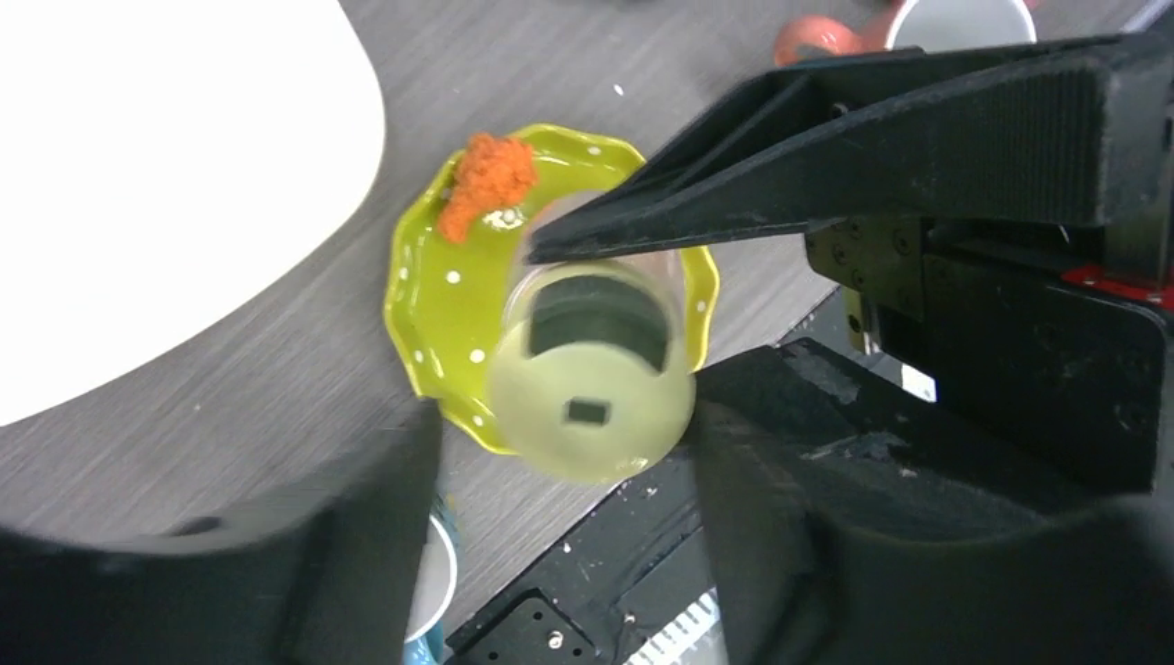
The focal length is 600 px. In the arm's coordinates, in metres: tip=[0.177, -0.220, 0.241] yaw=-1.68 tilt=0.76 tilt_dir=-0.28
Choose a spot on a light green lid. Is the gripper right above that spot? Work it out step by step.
Light green lid: at (595, 367)
Going straight down, the gripper lands at: (521, 316)
Error right in the image ≈ 0.002 m
Error up in the image ≈ 0.013 m, after correcting for the viewing angle (in raw pixels, the point is below the landing spot)
Image right, in the arm's axes = (cos(yaw), sin(yaw)) = (cos(-1.68), sin(-1.68)) = (-0.109, -0.994)
Image up, in the arm's axes = (-sin(yaw), cos(yaw)) = (0.994, -0.109)
Move = error right · image right + error up · image up = 0.002 · (-0.109, -0.994) + 0.013 · (0.994, -0.109) = (0.013, -0.003) m
Goal = tip + move = (0.177, -0.220) + (0.013, -0.003) = (0.190, -0.223) m
Distance to move = √(0.013² + (-0.003)²) = 0.013 m
Lined up (within 0.02 m)? 0.013 < 0.02, so yes
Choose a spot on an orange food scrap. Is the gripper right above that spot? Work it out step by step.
Orange food scrap: at (485, 180)
Going straight down, the gripper lands at: (521, 316)
Error right in the image ≈ -0.021 m
Error up in the image ≈ 0.076 m
Image right, in the arm's axes = (cos(yaw), sin(yaw)) = (cos(-1.68), sin(-1.68)) = (-0.109, -0.994)
Image up, in the arm's axes = (-sin(yaw), cos(yaw)) = (0.994, -0.109)
Move = error right · image right + error up · image up = -0.021 · (-0.109, -0.994) + 0.076 · (0.994, -0.109) = (0.078, 0.013) m
Goal = tip + move = (0.177, -0.220) + (0.078, 0.013) = (0.255, -0.207) m
Distance to move = √(0.078² + 0.013²) = 0.079 m
Lined up (within 0.02 m)? 0.079 ≥ 0.02, so no
